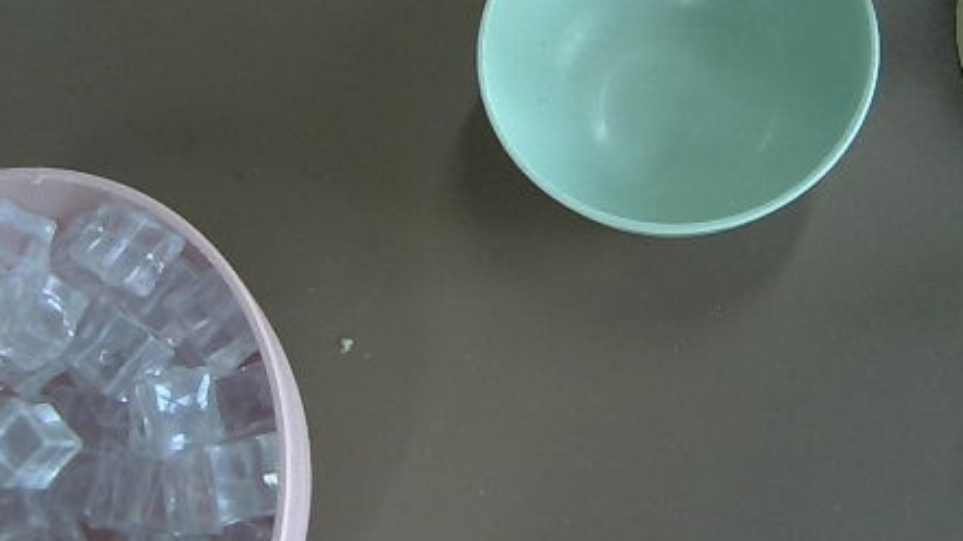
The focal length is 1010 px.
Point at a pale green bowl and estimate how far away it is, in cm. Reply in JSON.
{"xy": [680, 27], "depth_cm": 39.1}
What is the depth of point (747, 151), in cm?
36.9
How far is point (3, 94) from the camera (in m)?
0.446
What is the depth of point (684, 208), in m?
0.351
